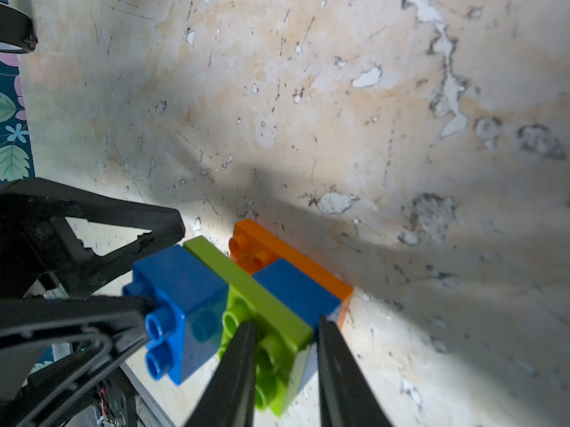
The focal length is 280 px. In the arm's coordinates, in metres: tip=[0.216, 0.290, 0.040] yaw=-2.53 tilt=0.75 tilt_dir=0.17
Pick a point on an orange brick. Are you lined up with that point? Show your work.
Orange brick: pixel (257, 248)
Going straight down, the gripper lands at: (279, 337)
Offset right in the image ~ -0.030 m
Offset up in the image ~ 0.015 m
Image right, in the arm's axes = (cos(yaw), sin(yaw)) = (cos(-2.53), sin(-2.53)) = (-0.819, -0.574)
Image up, in the arm's axes = (-sin(yaw), cos(yaw)) = (0.574, -0.819)
Move = offset right * image right + offset up * image up = -0.030 * (-0.819, -0.574) + 0.015 * (0.574, -0.819) = (0.033, 0.005) m
Target = tip + move = (0.216, 0.290) + (0.033, 0.005) = (0.249, 0.295) m
Distance to move = sqrt(0.033**2 + 0.005**2) = 0.033 m
Lined up (within 0.02 m)? 0.033 >= 0.02, so no
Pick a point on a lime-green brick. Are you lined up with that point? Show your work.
Lime-green brick: pixel (285, 333)
Going straight down, the gripper lands at: (279, 337)
Offset right in the image ~ 0.007 m
Offset up in the image ~ 0.008 m
Image right, in the arm's axes = (cos(yaw), sin(yaw)) = (cos(-2.53), sin(-2.53)) = (-0.819, -0.574)
Image up, in the arm's axes = (-sin(yaw), cos(yaw)) = (0.574, -0.819)
Move = offset right * image right + offset up * image up = 0.007 * (-0.819, -0.574) + 0.008 * (0.574, -0.819) = (-0.001, -0.011) m
Target = tip + move = (0.216, 0.290) + (-0.001, -0.011) = (0.215, 0.279) m
Distance to move = sqrt((-0.001)**2 + (-0.011)**2) = 0.011 m
Lined up (within 0.02 m)? 0.011 < 0.02, so yes
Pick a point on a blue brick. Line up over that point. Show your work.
Blue brick: pixel (185, 288)
Going straight down, the gripper lands at: (279, 337)
Offset right in the image ~ -0.026 m
Offset up in the image ~ 0.015 m
Image right, in the arm's axes = (cos(yaw), sin(yaw)) = (cos(-2.53), sin(-2.53)) = (-0.819, -0.574)
Image up, in the arm's axes = (-sin(yaw), cos(yaw)) = (0.574, -0.819)
Move = offset right * image right + offset up * image up = -0.026 * (-0.819, -0.574) + 0.015 * (0.574, -0.819) = (0.030, 0.003) m
Target = tip + move = (0.216, 0.290) + (0.030, 0.003) = (0.246, 0.293) m
Distance to move = sqrt(0.030**2 + 0.003**2) = 0.030 m
Lined up to begin with (within 0.02 m)? 0.030 >= 0.02, so no
